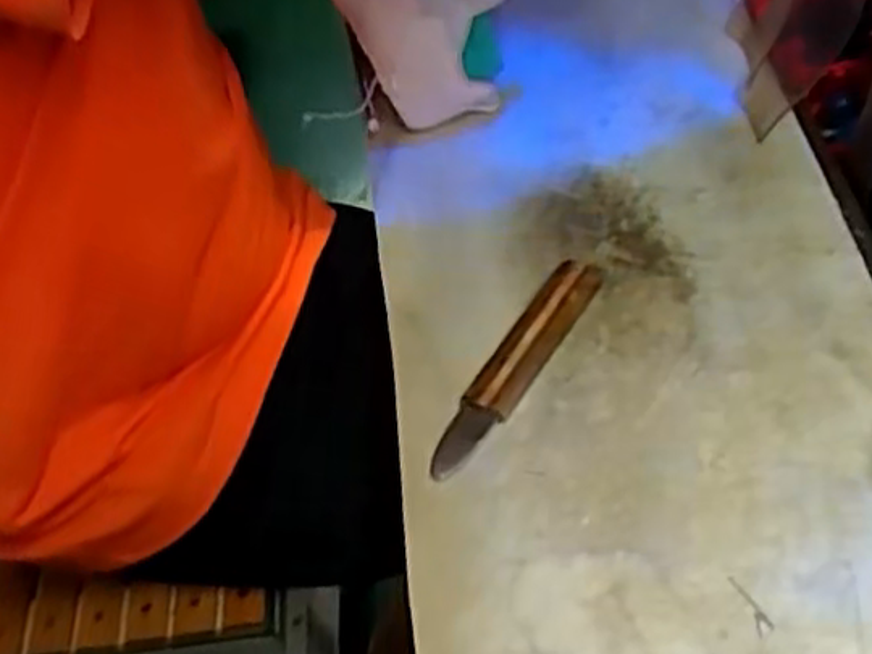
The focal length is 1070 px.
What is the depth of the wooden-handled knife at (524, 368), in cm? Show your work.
Edges: (587, 262), (434, 479)
Physical span across the line of sight ≈ 14.8 cm
Span in the image = √((587 − 434)² + (479 − 262)²) = 266 px
Distance from the camera = focal length × physical span ÷ span in the image = 1070 × 14.8 ÷ 266 = 59.5 cm
